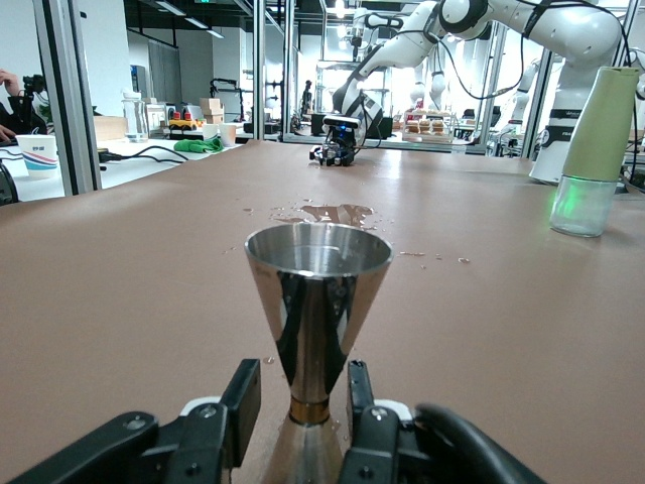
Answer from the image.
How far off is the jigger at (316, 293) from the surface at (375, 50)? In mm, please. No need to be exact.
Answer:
Around 1327 mm
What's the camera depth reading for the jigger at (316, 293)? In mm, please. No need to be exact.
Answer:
Around 110 mm
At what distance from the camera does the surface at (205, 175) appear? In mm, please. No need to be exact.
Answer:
Around 893 mm
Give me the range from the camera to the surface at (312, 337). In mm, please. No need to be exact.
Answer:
Around 119 mm
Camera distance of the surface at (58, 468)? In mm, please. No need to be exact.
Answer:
Around 93 mm
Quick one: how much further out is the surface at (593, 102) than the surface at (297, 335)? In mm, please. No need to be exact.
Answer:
Around 423 mm
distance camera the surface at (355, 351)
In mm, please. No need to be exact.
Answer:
Around 274 mm
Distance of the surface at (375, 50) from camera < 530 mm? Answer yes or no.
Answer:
No
